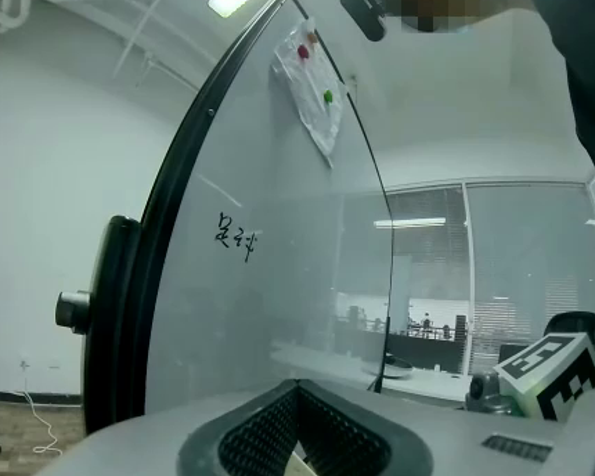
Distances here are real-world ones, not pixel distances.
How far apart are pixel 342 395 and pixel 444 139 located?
8.363ft

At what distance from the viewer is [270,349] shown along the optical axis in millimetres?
212

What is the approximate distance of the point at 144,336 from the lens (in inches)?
4.15

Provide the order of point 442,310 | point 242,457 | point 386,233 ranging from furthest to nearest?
point 442,310 > point 386,233 > point 242,457

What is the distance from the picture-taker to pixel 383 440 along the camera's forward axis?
0.041 metres

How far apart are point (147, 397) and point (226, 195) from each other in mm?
167

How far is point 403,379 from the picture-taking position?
1035mm

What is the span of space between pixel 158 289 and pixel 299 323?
0.646 ft

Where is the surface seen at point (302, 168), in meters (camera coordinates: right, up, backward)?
(0.007, 0.099, -0.296)

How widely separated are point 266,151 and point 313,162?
0.116 m

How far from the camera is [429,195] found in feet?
5.881

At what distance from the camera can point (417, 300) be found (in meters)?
1.561

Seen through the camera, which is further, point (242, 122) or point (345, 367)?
point (345, 367)

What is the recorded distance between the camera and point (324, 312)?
0.341 meters

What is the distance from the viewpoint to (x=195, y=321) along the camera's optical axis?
0.461 feet

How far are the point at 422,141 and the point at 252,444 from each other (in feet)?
8.453

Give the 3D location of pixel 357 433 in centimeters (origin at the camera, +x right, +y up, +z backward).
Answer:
(2.1, -6.4, -4.9)

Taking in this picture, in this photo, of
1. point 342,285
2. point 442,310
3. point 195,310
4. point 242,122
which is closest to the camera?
point 195,310

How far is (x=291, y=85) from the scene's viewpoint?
0.910ft

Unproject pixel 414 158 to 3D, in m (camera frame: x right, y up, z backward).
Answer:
(1.168, 0.843, -1.959)

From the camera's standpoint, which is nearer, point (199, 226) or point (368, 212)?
point (199, 226)

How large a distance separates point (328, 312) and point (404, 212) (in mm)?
1838

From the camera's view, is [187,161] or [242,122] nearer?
[187,161]
